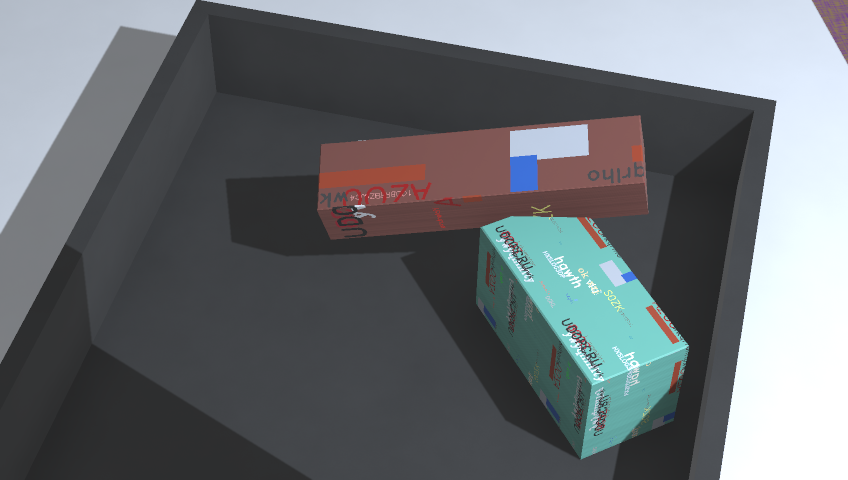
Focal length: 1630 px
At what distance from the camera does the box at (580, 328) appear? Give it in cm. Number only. 93.3
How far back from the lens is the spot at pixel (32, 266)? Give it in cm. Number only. 106.1
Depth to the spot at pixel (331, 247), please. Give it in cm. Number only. 107.0
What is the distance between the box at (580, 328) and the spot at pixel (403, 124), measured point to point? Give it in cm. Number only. 27.2
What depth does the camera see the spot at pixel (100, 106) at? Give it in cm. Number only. 116.4
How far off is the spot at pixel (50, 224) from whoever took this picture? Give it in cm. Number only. 108.6
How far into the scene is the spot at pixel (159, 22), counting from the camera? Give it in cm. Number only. 122.7
